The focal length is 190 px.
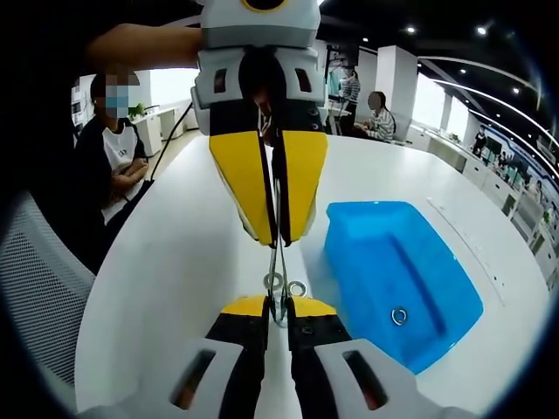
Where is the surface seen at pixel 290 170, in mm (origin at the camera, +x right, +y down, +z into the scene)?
(4, -17, 72)

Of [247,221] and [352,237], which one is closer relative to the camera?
[247,221]

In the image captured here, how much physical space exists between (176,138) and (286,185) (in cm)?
434.2

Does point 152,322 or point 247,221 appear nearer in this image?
point 247,221

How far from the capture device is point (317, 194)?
0.293 m

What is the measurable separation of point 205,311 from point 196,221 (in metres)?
0.128

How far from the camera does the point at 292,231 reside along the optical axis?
0.235ft

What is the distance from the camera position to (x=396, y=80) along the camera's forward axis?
2518 millimetres

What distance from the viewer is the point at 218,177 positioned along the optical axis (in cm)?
32.7

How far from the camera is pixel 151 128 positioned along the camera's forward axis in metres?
2.342

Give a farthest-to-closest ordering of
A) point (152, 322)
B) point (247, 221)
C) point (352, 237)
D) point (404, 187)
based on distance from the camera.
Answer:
point (404, 187) → point (352, 237) → point (152, 322) → point (247, 221)

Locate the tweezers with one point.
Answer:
(278,263)

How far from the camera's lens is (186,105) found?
3339 mm

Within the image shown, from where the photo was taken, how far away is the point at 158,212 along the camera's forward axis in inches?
9.34

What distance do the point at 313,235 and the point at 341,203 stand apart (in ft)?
0.189

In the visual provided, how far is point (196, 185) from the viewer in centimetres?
30.2

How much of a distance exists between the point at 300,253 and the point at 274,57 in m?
0.182

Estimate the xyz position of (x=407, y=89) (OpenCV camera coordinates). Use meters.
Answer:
(2.799, -2.729, 2.631)
